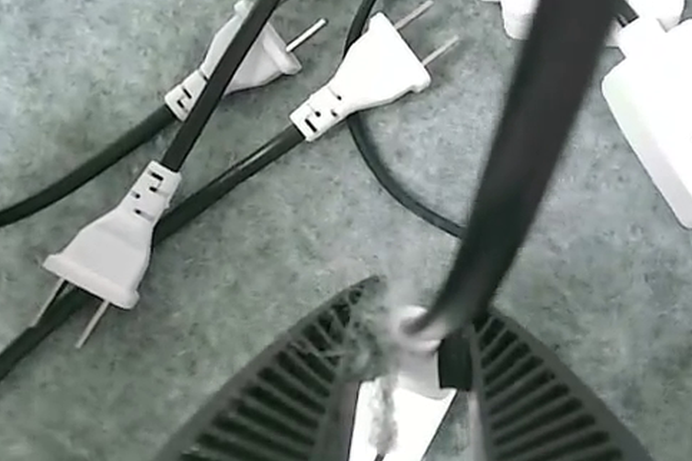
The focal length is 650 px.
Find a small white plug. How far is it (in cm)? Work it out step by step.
Pixel: (380, 69)
Edges: (346, 52), (399, 97)
Span in the image = √((399 − 346)² + (97 − 52)²) = 70 px
Physical span ≈ 2.0 cm
Distance from the camera = focal length × physical span ÷ span in the image = 650 × 2.0 ÷ 70 = 18.6 cm
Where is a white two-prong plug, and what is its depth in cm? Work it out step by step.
Pixel: (106, 259)
Edges: (88, 226), (139, 282)
Span in the image = √((139 − 88)² + (282 − 226)²) = 76 px
Physical span ≈ 2.1 cm
Distance from the camera = focal length × physical span ÷ span in the image = 650 × 2.1 ÷ 76 = 18.0 cm
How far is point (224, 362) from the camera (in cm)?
18.3
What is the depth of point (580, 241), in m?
0.18
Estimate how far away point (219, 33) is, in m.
0.20
